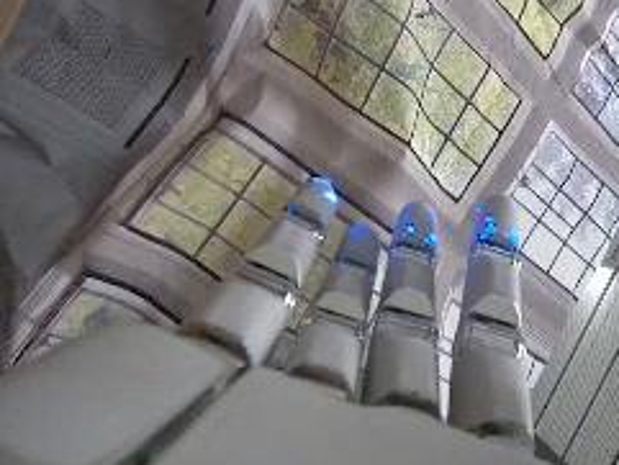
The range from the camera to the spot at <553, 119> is 79.4 centimeters.
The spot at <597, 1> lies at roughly 77.2 centimeters from the camera.
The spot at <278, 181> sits 75.7 centimeters from the camera.
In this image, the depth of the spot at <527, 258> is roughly 83.1 centimeters.
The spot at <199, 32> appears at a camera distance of 74.3 centimeters.
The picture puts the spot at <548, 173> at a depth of 80.6 centimeters.
